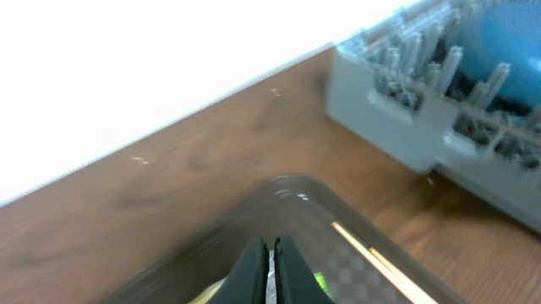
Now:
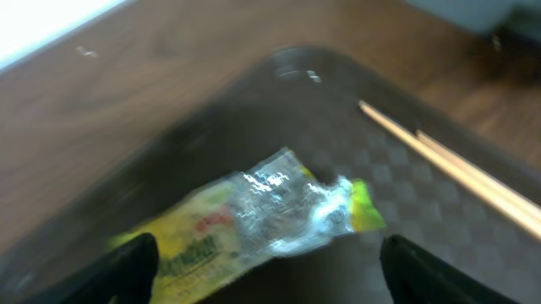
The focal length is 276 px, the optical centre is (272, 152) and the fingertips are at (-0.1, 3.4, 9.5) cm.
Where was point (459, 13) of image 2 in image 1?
[405, 158]
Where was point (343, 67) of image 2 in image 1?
[324, 193]
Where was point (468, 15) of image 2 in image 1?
[413, 160]
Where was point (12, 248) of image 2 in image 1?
out of view
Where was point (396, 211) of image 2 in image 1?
out of view
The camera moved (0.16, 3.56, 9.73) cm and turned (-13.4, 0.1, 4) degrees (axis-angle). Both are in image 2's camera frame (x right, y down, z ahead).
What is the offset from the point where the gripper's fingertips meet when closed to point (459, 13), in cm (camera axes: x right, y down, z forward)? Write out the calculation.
In image 1: (405, 158)
Lens distortion: small
Without the rotation = (405, 158) rotated by (13.4, -0.1, -4) degrees = (406, 83)
Shift in y = 83 - 13 = 70 px
Pixels from centre = 83 - 152 = -69 px
Depth = (focal length * move down - pixels from centre * move ahead) / shift = (276 * 3.56 - (-69) * 9.73) / 70 = (982.56 - (-671.37)) / 70 = 1653.93 / 70 = 23.6 cm
Right of the camera: about 16.2 cm
Down from the camera: about -12.1 cm
Offset = (right, down, depth) - fingertips = (16.2, -12.1, 23.6) - (-0.1, 3.4, 9.5) = (16.3, -15.5, 14.1) cm
Is that point where the fingertips would close? no
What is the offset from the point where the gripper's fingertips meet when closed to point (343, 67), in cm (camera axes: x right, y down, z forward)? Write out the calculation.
In image 1: (324, 193)
Lens distortion: small
Without the rotation = (324, 193) rotated by (13.4, -0.1, -4) degrees = (324, 124)
Shift in y = 124 - 67 = 57 px
Pixels from centre = 124 - 152 = -28 px
Depth = (focal length * move down - pixels from centre * move ahead) / shift = (276 * 3.56 - (-28) * 9.73) / 57 = (982.56 - (-272.44)) / 57 = 1255 / 57 = 22.0 cm
Right of the camera = (x - centre x) * depth / focal length = (343 - 272) * 22.0 / 276 = 5.7 cm
Down from the camera = (y - centre y) * depth / focal length = (67 - 152) * 22.0 / 276 = -6.8 cm
Offset = (right, down, depth) - fingertips = (5.7, -6.8, 22.0) - (-0.1, 3.4, 9.5) = (5.8, -10.2, 12.5) cm
Is that point where the fingertips would close? no
